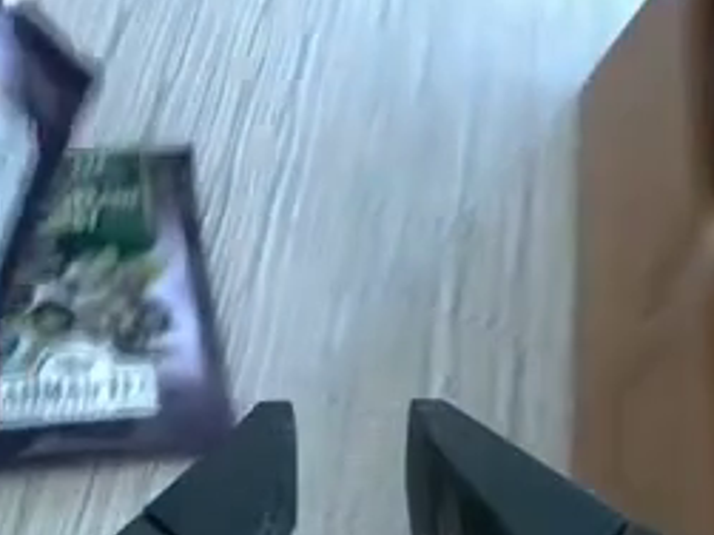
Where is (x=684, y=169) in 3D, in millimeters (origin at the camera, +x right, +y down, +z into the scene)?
(69, -21, 207)

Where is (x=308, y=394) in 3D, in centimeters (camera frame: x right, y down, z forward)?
(-1.1, 2.7, 19.9)

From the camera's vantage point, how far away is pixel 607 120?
252 mm

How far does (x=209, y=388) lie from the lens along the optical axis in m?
0.19

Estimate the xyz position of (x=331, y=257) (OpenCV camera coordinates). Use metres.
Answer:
(-0.007, -0.002, 0.221)

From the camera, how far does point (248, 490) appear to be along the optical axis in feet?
0.26

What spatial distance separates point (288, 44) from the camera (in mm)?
255

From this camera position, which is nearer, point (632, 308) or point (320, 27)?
point (632, 308)

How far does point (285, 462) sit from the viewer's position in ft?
0.29

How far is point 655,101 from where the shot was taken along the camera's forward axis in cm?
22.9

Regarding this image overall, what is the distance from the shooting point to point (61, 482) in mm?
169

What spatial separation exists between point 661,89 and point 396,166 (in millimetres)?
65

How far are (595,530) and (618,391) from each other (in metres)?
0.14

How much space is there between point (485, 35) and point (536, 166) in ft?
0.16

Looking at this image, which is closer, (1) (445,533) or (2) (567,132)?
(1) (445,533)

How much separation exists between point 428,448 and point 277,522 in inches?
0.82

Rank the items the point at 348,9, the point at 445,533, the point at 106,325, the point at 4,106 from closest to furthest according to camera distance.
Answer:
1. the point at 445,533
2. the point at 4,106
3. the point at 106,325
4. the point at 348,9

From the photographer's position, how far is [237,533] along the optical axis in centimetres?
7.0

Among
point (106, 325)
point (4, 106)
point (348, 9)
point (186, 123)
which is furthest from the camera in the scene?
point (348, 9)

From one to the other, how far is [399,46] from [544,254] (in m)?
0.07

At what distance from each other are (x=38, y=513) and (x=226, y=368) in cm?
5.0

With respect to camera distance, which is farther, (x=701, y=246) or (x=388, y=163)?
(x=388, y=163)

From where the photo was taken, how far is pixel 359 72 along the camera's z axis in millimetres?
257
